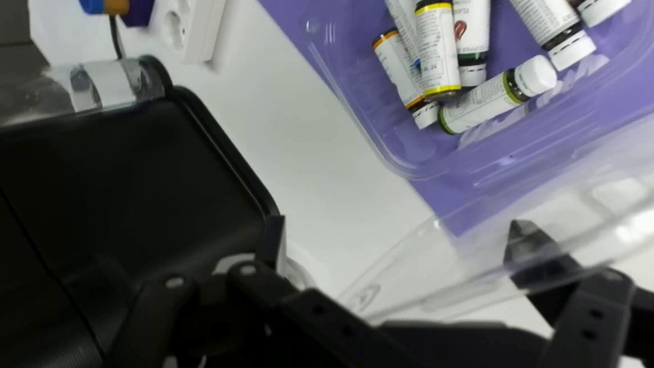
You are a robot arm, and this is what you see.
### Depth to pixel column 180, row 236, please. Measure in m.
0.444 m

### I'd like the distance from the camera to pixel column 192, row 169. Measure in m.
0.498 m

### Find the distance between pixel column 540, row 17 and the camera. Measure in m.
0.245 m

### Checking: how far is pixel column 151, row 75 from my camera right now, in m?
0.555 m

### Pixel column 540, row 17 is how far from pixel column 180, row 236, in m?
0.380 m

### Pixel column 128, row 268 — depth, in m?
0.398 m

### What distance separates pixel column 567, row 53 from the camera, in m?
0.244 m

